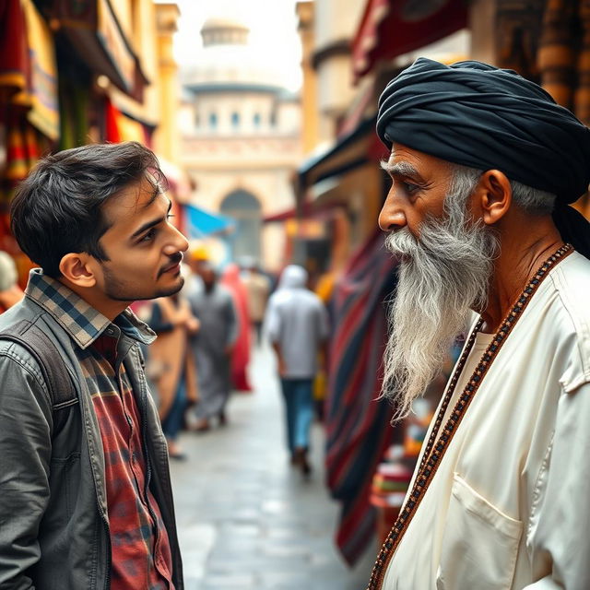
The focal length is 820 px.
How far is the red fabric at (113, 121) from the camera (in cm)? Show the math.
Edge pixels: (109, 99), (112, 143)
Real size ≈ 33.8 cm
Apparent size = √((112 − 109)² + (143 − 99)²) = 44 px
Distance = focal length × real size ÷ apparent size = 820 × 33.8 ÷ 44 = 629.9 cm
